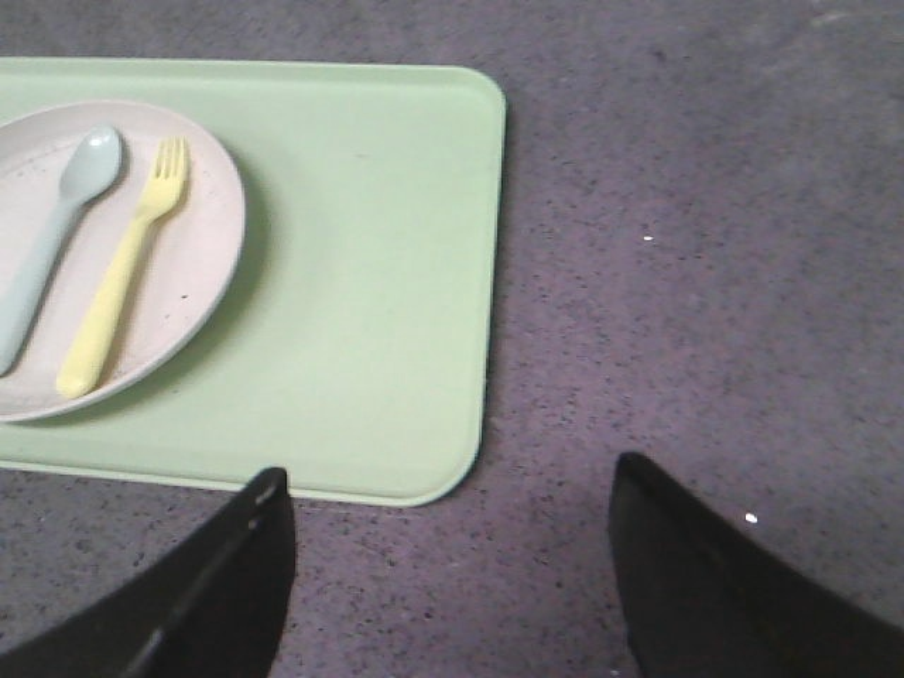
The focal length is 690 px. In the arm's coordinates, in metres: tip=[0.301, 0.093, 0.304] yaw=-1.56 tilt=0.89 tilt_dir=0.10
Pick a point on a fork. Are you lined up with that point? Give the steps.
Fork: at (86, 359)
Going straight down, the gripper lands at: (523, 640)
Gap right in the picture ≈ -0.198 m
Gap up in the picture ≈ 0.125 m
Picture right, in the arm's axes = (cos(yaw), sin(yaw)) = (cos(-1.56), sin(-1.56)) = (0.011, -1.000)
Picture up, in the arm's axes = (-sin(yaw), cos(yaw)) = (1.000, 0.011)
Move = gap right × picture right + gap up × picture up = -0.198 × (0.011, -1.000) + 0.125 × (1.000, 0.011) = (0.123, 0.199) m
Goal = tip + move = (0.301, 0.093) + (0.123, 0.199) = (0.424, 0.292) m
Length of the move = √(0.123² + 0.199²) = 0.234 m
Lined up (within 0.02 m)? 0.234 ≥ 0.02, so no
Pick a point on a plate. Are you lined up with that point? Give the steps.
Plate: at (195, 246)
Going straight down, the gripper lands at: (523, 640)
Gap right in the picture ≈ -0.162 m
Gap up in the picture ≈ 0.196 m
Picture right, in the arm's axes = (cos(yaw), sin(yaw)) = (cos(-1.56), sin(-1.56)) = (0.011, -1.000)
Picture up, in the arm's axes = (-sin(yaw), cos(yaw)) = (1.000, 0.011)
Move = gap right × picture right + gap up × picture up = -0.162 × (0.011, -1.000) + 0.196 × (1.000, 0.011) = (0.194, 0.164) m
Goal = tip + move = (0.301, 0.093) + (0.194, 0.164) = (0.495, 0.257) m
Length of the move = √(0.194² + 0.164²) = 0.254 m
Lined up (within 0.02 m)? 0.254 ≥ 0.02, so no
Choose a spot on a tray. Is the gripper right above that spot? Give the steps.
Tray: at (334, 367)
Going straight down, the gripper lands at: (523, 640)
Gap right in the picture ≈ -0.084 m
Gap up in the picture ≈ 0.123 m
Picture right, in the arm's axes = (cos(yaw), sin(yaw)) = (cos(-1.56), sin(-1.56)) = (0.011, -1.000)
Picture up, in the arm's axes = (-sin(yaw), cos(yaw)) = (1.000, 0.011)
Move = gap right × picture right + gap up × picture up = -0.084 × (0.011, -1.000) + 0.123 × (1.000, 0.011) = (0.122, 0.085) m
Goal = tip + move = (0.301, 0.093) + (0.122, 0.085) = (0.423, 0.178) m
Length of the move = √(0.122² + 0.085²) = 0.149 m
Lined up (within 0.02 m)? 0.149 ≥ 0.02, so no
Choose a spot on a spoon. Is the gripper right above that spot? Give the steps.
Spoon: at (92, 170)
Going straight down, the gripper lands at: (523, 640)
Gap right in the picture ≈ -0.225 m
Gap up in the picture ≈ 0.246 m
Picture right, in the arm's axes = (cos(yaw), sin(yaw)) = (cos(-1.56), sin(-1.56)) = (0.011, -1.000)
Picture up, in the arm's axes = (-sin(yaw), cos(yaw)) = (1.000, 0.011)
Move = gap right × picture right + gap up × picture up = -0.225 × (0.011, -1.000) + 0.246 × (1.000, 0.011) = (0.244, 0.228) m
Goal = tip + move = (0.301, 0.093) + (0.244, 0.228) = (0.545, 0.321) m
Length of the move = √(0.244² + 0.228²) = 0.334 m
Lined up (within 0.02 m)? 0.334 ≥ 0.02, so no
